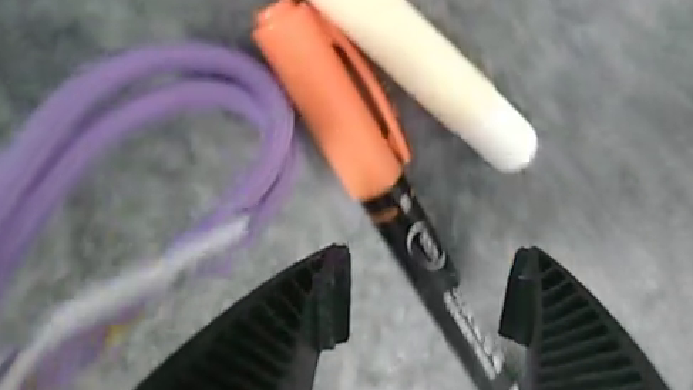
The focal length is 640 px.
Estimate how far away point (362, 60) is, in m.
0.128
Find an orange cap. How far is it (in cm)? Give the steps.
Pixel: (330, 84)
Endpoints: (280, 1), (392, 186)
Apparent size = √((392 − 280)² + (186 − 1)²) = 216 px
True size ≈ 4.3 cm
Depth = focal length × true size / apparent size = 640 × 4.3 / 216 = 12.7 cm
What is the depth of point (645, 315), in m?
0.147
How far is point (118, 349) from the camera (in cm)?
15.1
